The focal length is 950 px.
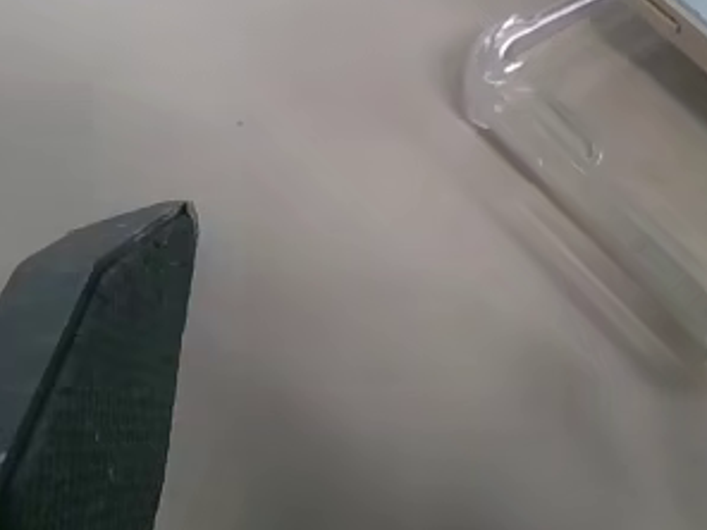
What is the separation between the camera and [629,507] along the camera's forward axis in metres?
0.100

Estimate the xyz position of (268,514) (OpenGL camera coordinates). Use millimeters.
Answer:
(-8, -25, -97)

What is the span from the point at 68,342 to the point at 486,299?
5.9 centimetres

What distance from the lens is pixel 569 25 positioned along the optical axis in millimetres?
137

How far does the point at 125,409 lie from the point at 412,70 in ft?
0.238

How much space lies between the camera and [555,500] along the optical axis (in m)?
0.101

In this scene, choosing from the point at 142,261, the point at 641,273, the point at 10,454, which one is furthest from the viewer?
the point at 641,273

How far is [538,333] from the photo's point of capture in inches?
4.43

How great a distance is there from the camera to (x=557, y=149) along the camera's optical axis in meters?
0.127

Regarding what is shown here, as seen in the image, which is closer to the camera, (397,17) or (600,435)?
(600,435)

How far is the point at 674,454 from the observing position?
0.102 metres

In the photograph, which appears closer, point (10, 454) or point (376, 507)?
point (10, 454)

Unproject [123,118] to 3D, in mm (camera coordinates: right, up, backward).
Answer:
(-30, 20, -125)

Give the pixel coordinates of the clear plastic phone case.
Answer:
[615, 161]

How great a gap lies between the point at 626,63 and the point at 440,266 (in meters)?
0.046

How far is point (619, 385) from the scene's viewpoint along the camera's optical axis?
10.8cm

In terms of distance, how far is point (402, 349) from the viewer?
0.363 feet

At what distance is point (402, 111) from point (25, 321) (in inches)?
2.80
